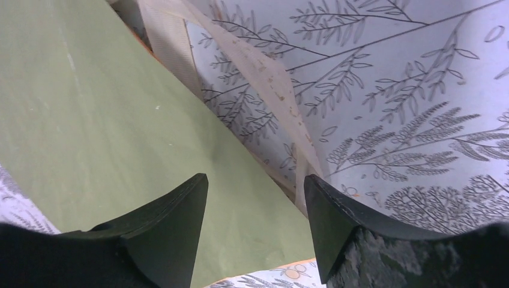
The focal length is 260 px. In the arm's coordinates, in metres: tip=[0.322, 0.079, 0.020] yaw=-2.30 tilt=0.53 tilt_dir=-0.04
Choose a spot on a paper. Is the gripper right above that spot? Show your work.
Paper: pixel (111, 134)
Spot straight below the gripper: (264, 165)
Error right in the picture ≈ -0.124 m
Error up in the picture ≈ 0.003 m
Picture right, in the arm's axes = (cos(yaw), sin(yaw)) = (cos(-2.30), sin(-2.30)) = (-0.666, -0.746)
Picture up, in the arm's axes = (-sin(yaw), cos(yaw)) = (0.746, -0.666)
Move = error right · picture right + error up · picture up = -0.124 · (-0.666, -0.746) + 0.003 · (0.746, -0.666) = (0.085, 0.091) m
Target = tip + move = (0.322, 0.079) + (0.085, 0.091) = (0.407, 0.170) m
Length of the move = √(0.085² + 0.091²) = 0.125 m
Lined up (within 0.02 m)? 0.125 ≥ 0.02, so no
